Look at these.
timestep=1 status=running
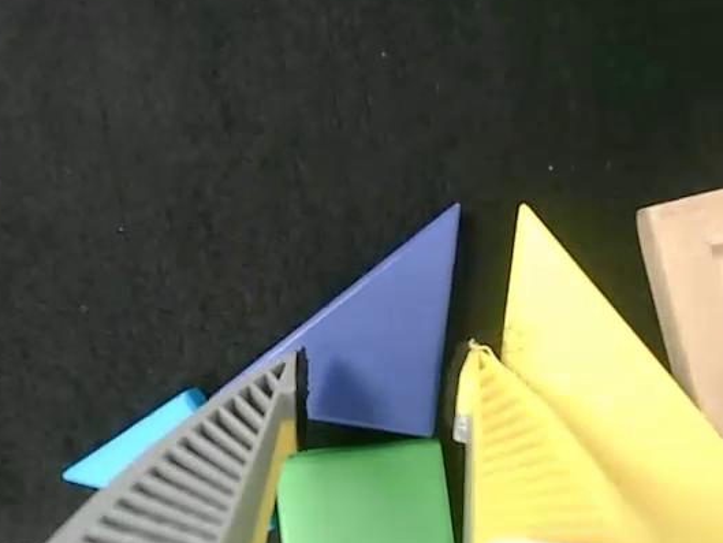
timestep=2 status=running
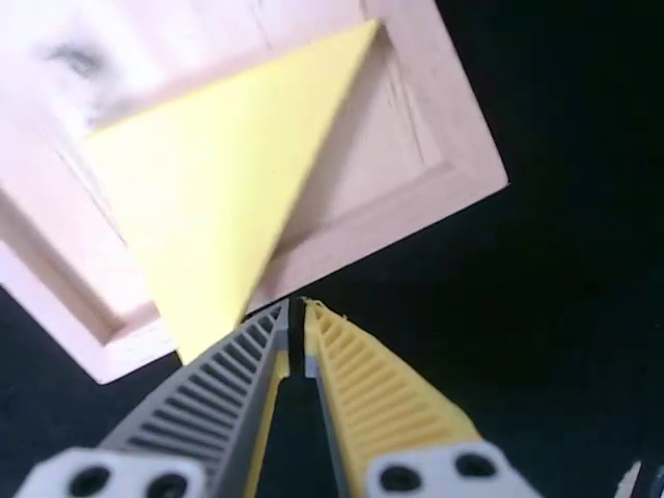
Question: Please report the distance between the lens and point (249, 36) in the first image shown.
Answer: 5.2 inches

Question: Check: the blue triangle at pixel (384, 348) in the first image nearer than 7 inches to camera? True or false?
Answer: True

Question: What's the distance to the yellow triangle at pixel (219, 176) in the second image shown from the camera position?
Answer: 4.6 inches

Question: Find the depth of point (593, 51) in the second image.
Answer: 4.3 inches

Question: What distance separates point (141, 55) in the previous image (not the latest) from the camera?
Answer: 5.3 inches

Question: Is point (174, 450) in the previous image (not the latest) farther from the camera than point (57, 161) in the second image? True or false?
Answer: False

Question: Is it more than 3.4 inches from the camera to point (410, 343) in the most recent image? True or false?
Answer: True

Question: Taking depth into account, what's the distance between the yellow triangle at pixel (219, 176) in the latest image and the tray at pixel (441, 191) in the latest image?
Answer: 2.2 inches

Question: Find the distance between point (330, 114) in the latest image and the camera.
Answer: 4.4 inches

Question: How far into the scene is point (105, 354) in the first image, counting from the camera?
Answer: 5.3 inches

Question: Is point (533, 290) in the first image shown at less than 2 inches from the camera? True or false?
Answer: False

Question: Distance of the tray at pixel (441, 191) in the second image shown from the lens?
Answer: 4.7 inches

